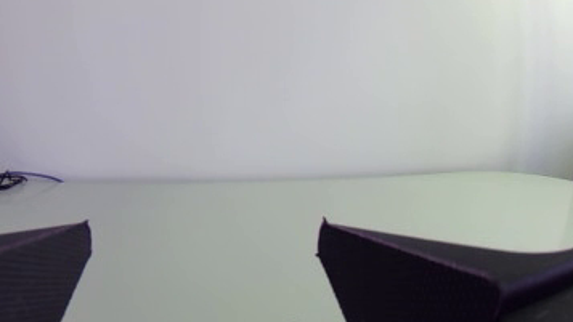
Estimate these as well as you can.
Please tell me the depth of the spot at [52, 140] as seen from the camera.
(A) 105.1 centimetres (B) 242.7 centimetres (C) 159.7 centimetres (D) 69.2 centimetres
D
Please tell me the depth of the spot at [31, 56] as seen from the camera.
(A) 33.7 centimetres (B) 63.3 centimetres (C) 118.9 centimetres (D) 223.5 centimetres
B
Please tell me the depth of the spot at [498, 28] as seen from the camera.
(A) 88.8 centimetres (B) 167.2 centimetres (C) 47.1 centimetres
A
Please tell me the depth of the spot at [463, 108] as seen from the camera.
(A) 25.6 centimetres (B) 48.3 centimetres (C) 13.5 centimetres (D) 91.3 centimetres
D
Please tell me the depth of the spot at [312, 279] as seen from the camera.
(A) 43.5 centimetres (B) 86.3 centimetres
A
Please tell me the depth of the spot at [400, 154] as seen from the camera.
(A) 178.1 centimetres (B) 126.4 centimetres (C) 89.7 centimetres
C
